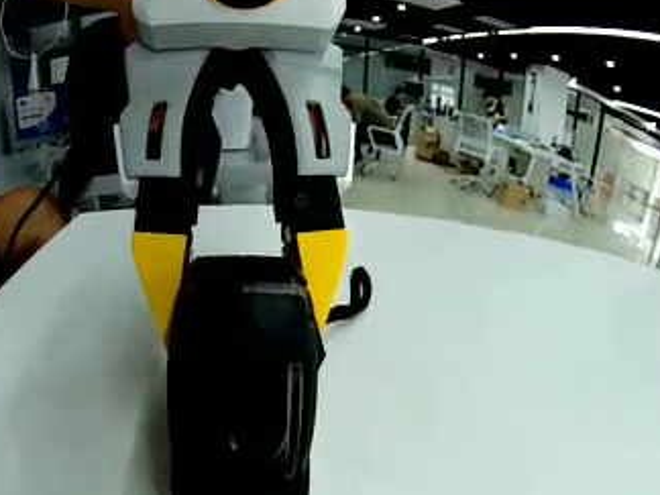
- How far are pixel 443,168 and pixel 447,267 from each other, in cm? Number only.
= 486.9
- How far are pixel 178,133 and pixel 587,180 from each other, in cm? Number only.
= 522.7
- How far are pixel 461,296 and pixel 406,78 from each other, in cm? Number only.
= 565.3
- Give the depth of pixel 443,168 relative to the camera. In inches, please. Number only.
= 197.2
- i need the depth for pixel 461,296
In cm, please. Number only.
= 35.4
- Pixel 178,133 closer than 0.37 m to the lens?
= Yes.
